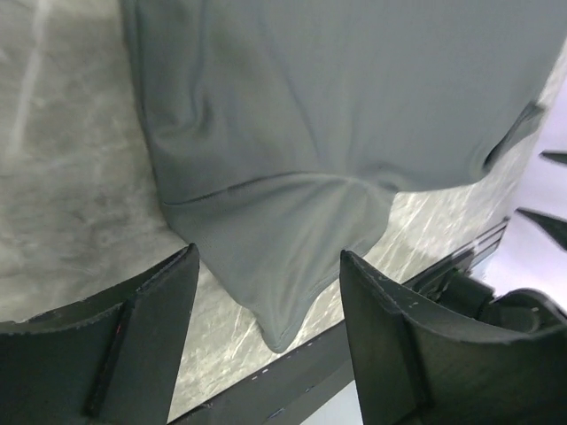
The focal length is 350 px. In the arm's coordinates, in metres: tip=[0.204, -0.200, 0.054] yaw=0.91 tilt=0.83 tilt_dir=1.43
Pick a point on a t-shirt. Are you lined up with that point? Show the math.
T-shirt: pixel (290, 112)
Spot straight below the gripper: (209, 217)
Offset right in the picture ≈ 0.053 m
Offset up in the picture ≈ 0.045 m
Picture right, in the arm's axes = (cos(yaw), sin(yaw)) = (cos(0.91), sin(0.91)) = (0.614, 0.790)
Picture up, in the arm's axes = (-sin(yaw), cos(yaw)) = (-0.790, 0.614)
Move = offset right × picture right + offset up × picture up = 0.053 × (0.614, 0.790) + 0.045 × (-0.790, 0.614) = (-0.003, 0.069) m
New position = tip + move = (0.204, -0.200) + (-0.003, 0.069) = (0.201, -0.131) m
Length of the move = √((-0.003)² + 0.069²) = 0.069 m
Lined up (within 0.02 m)? 0.069 ≥ 0.02, so no
